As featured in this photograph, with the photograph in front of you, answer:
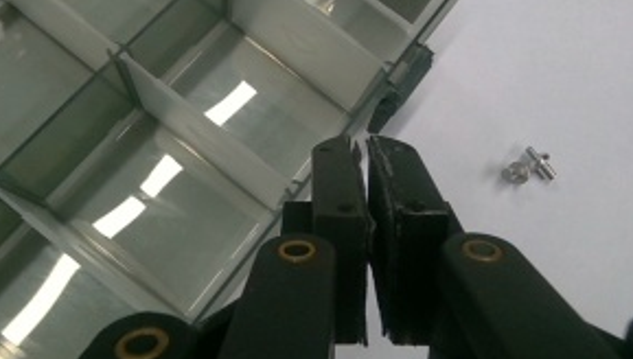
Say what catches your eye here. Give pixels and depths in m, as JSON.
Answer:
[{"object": "box", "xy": [268, 86], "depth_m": 0.183}]

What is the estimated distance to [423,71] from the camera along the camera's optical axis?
162 millimetres

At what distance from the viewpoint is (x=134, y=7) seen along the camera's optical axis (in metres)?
0.180

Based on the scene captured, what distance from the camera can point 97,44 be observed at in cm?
13.9

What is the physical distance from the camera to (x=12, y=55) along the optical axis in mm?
167

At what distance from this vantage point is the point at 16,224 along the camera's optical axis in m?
0.154

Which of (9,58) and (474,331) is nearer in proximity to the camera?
(474,331)

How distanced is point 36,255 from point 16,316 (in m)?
0.020

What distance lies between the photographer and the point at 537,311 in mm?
61

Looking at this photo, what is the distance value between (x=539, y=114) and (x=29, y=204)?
0.645 feet

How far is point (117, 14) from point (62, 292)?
10.3 cm

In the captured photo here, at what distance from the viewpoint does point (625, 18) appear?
22.8cm

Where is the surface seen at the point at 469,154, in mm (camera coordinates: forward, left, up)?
(196, -63, 10)

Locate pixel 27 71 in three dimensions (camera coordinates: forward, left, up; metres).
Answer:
(0.167, 0.103, 0.039)

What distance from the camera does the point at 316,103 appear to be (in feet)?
0.608

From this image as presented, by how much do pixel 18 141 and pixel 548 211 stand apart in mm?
204

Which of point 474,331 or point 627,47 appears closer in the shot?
point 474,331

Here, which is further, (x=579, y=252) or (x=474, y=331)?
(x=579, y=252)
